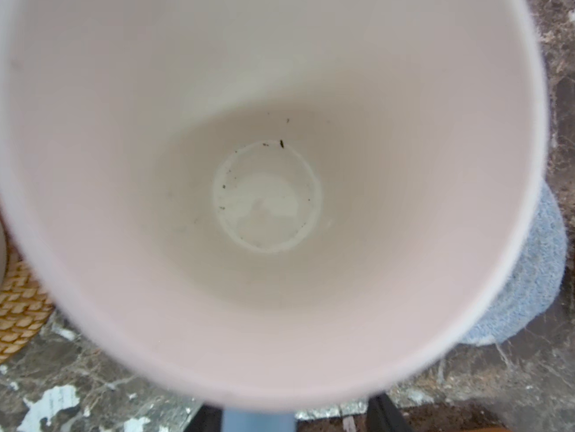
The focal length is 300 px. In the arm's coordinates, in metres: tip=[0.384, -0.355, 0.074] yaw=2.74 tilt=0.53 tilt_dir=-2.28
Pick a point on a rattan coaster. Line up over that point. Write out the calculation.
Rattan coaster: at (13, 320)
Where the gripper would land: (277, 344)
Error right in the image ≈ -0.116 m
Error up in the image ≈ 0.017 m
Image right, in the arm's axes = (cos(yaw), sin(yaw)) = (cos(2.74), sin(2.74)) = (-0.920, 0.391)
Image up, in the arm's axes = (-sin(yaw), cos(yaw)) = (-0.391, -0.920)
Move = error right × image right + error up × image up = -0.116 × (-0.920, 0.391) + 0.017 × (-0.391, -0.920) = (0.100, -0.061) m
Goal = tip + move = (0.384, -0.355) + (0.100, -0.061) = (0.484, -0.416) m
Length of the move = √(0.100² + (-0.061)²) = 0.117 m
Lined up before moving (within 0.02 m)? 0.117 ≥ 0.02, so no
